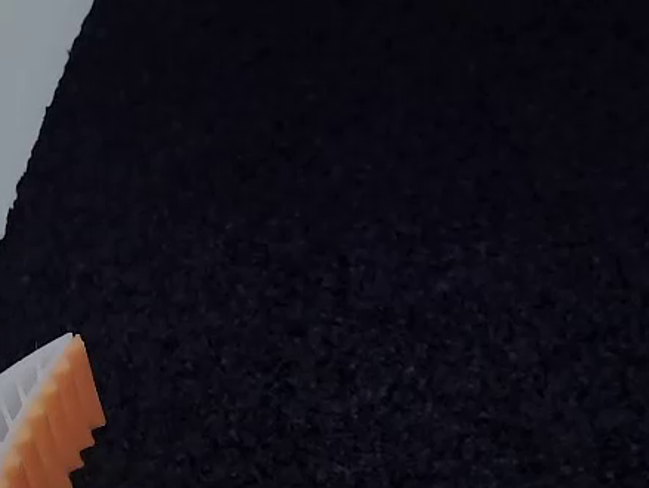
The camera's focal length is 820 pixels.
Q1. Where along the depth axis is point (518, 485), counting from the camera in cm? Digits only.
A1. 21.0

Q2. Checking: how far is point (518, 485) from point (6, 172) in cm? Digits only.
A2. 24.5

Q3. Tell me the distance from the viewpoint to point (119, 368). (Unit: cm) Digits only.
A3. 24.8

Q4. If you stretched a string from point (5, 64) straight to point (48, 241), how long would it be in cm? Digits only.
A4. 14.0

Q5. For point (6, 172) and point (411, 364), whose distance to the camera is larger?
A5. point (6, 172)

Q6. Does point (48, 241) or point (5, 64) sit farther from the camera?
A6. point (5, 64)

